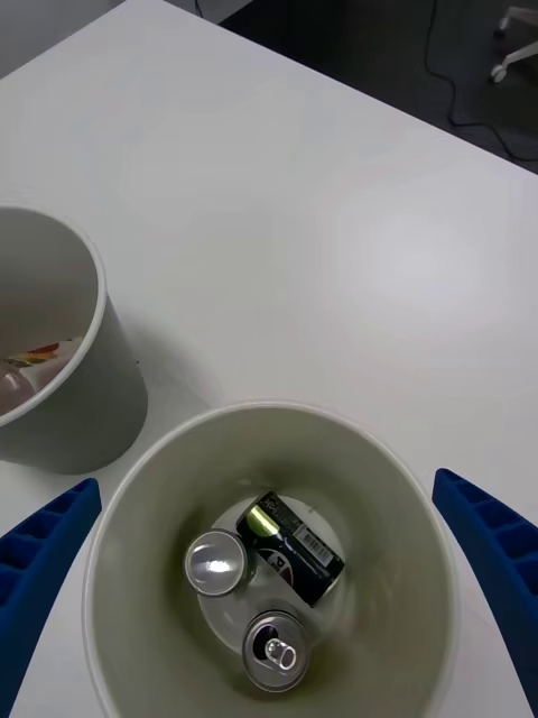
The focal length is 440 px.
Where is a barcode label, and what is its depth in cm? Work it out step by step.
Location: (314, 545)
Edge pixels: (298, 529), (330, 562)
Span in pixels = sqrt((330 - 298)^2 + (562 - 529)^2) = 46 px
Real span ≈ 4.2 cm
Depth = focal length * real span / span in pixels = 440 * 4.2 / 46 = 40.2 cm
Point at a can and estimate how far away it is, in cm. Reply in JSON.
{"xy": [276, 651], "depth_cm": 33.2}
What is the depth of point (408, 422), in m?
0.52
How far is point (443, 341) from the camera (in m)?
0.56
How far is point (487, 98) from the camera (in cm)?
208.5
